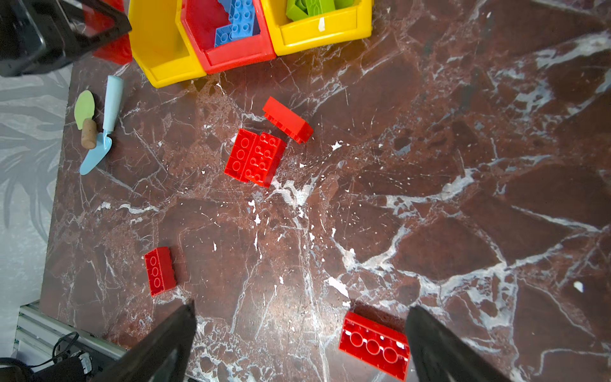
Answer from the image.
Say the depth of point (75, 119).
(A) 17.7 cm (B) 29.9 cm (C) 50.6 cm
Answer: C
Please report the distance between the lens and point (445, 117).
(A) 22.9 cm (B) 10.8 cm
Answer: A
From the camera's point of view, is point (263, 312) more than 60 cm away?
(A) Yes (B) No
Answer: B
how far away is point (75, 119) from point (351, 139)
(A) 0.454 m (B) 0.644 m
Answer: B
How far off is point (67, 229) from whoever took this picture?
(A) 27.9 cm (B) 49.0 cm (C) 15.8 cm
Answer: B
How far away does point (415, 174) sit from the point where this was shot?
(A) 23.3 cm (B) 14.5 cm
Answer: A
